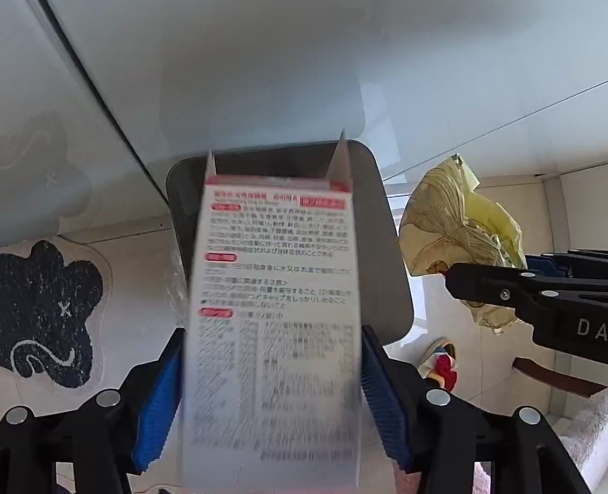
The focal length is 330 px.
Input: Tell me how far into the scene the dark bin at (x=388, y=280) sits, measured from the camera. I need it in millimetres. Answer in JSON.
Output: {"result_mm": 320}
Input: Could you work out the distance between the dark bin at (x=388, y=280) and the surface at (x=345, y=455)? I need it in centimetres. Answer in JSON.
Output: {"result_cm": 24.5}
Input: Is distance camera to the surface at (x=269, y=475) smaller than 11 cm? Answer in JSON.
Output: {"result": true}
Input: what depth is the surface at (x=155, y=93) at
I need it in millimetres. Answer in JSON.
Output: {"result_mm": 152}
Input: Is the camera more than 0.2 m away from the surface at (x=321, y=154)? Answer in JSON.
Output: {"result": true}
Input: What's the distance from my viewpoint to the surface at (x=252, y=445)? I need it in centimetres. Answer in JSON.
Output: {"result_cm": 8.2}
